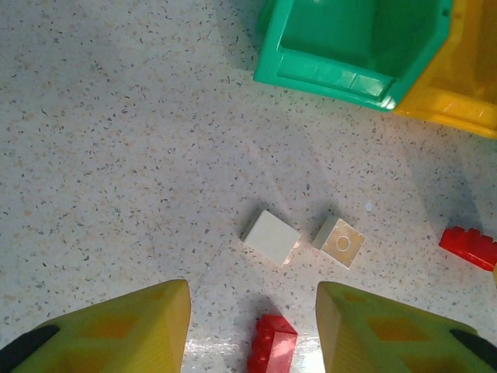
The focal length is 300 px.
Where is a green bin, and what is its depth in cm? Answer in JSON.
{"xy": [359, 52], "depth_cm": 27.6}
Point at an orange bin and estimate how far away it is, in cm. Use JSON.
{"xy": [463, 79], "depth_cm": 30.0}
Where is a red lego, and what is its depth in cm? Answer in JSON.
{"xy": [275, 341], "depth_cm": 22.6}
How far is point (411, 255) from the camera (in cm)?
28.9
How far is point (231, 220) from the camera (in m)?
0.250
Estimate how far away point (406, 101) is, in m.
0.243
